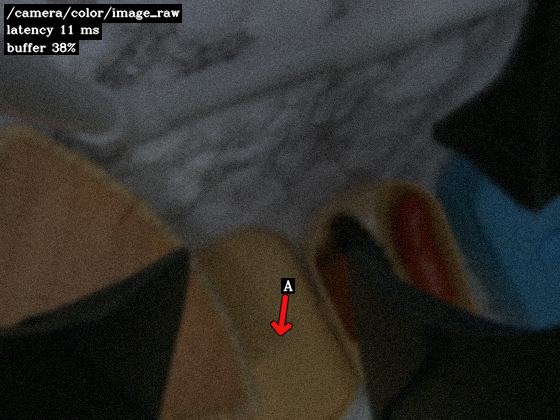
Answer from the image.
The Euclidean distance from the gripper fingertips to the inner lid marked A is 14.5 cm.
